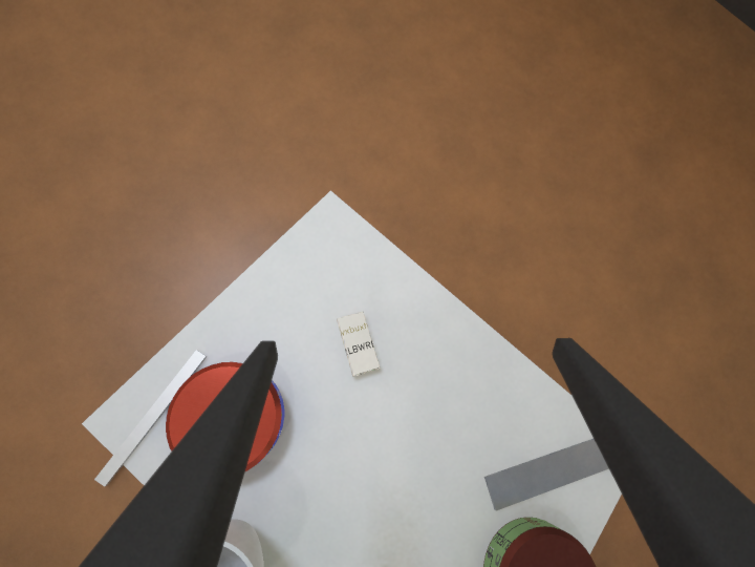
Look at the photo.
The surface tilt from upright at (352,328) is 90°.
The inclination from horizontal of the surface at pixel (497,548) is 90°.
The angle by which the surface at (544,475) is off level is 0°.
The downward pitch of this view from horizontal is 72°.
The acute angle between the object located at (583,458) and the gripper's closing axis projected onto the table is 15°.
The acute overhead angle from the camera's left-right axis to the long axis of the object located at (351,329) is 73°.
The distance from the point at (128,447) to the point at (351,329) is 20 cm.
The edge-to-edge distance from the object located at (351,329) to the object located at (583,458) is 13 cm.
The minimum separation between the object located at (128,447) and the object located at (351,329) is 12 cm.
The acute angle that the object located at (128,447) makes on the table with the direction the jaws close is 58°.
